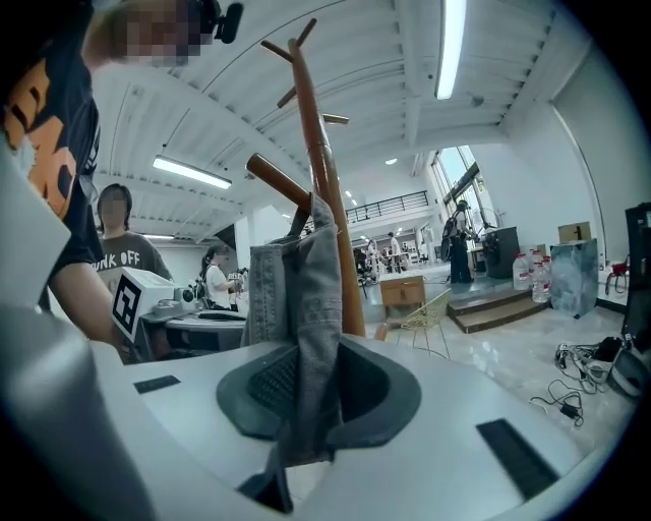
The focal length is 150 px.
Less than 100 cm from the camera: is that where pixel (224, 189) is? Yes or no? no
